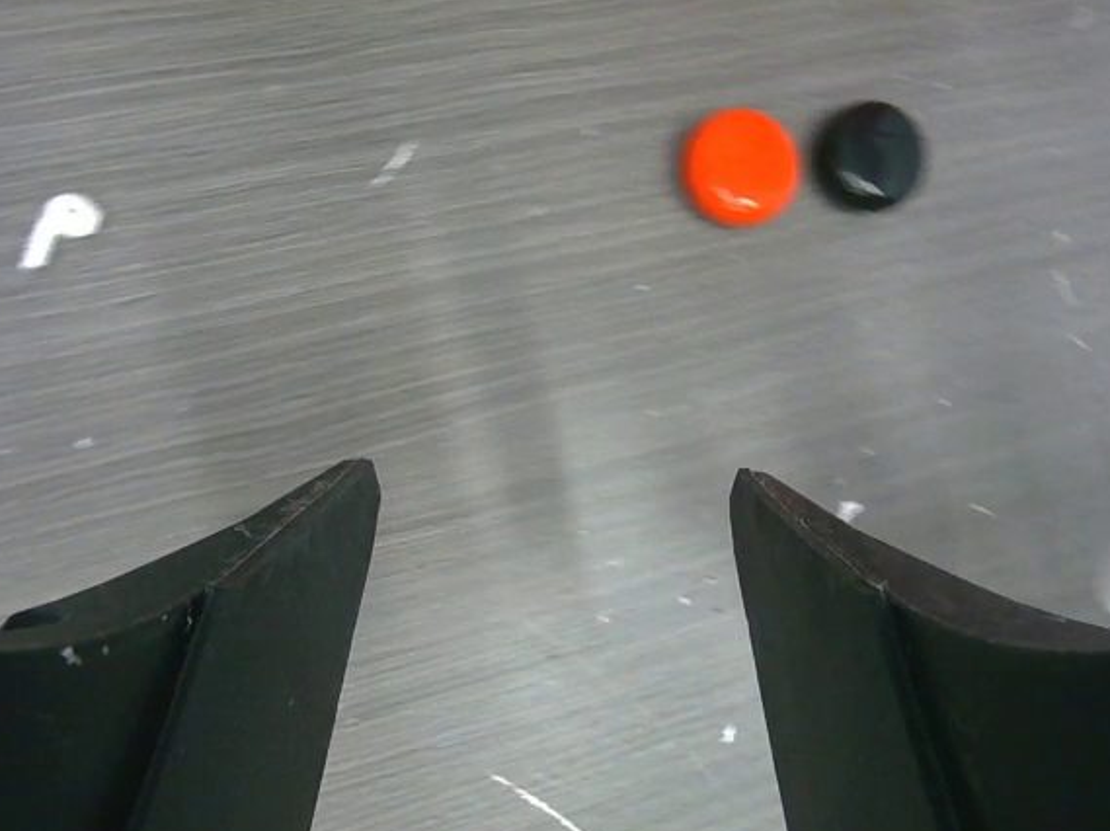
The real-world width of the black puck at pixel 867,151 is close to 1.9 inches.
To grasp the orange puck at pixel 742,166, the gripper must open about 1.9 inches.
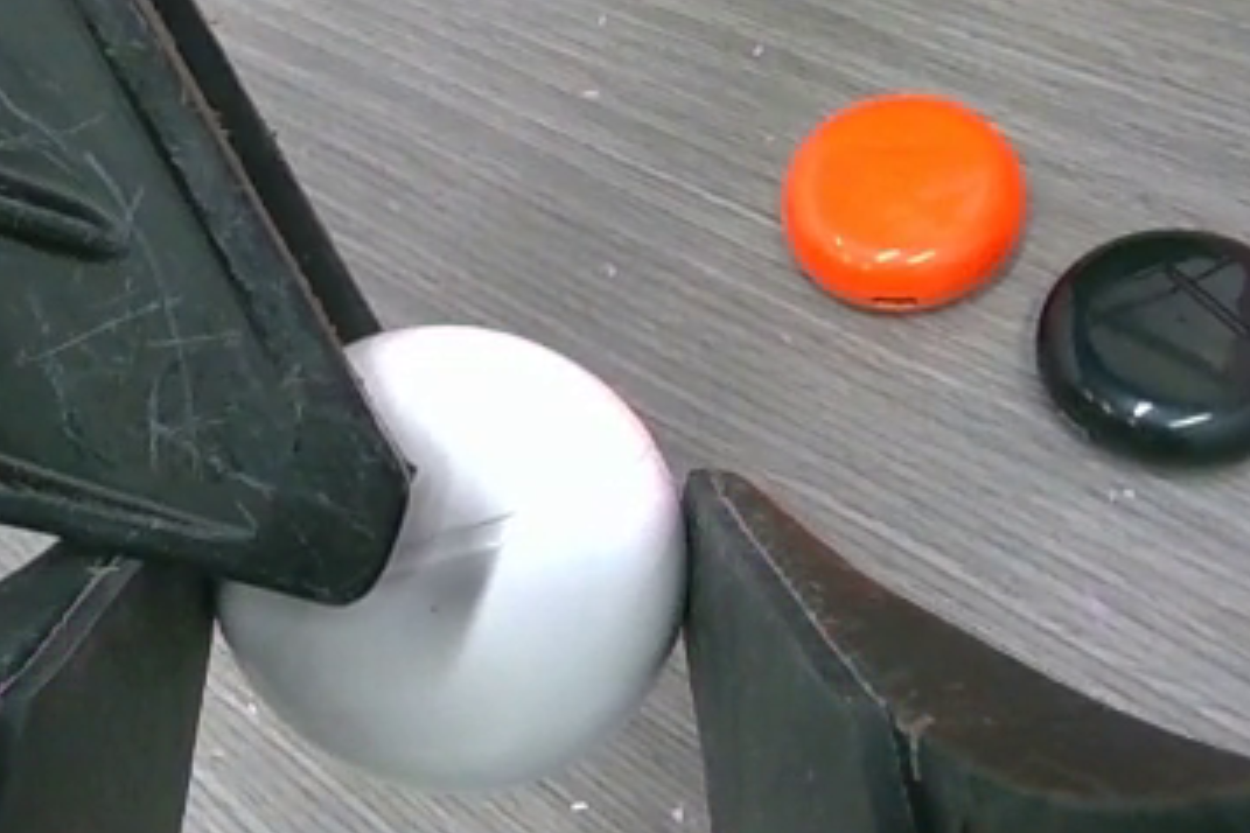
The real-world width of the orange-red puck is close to 1.9 inches.
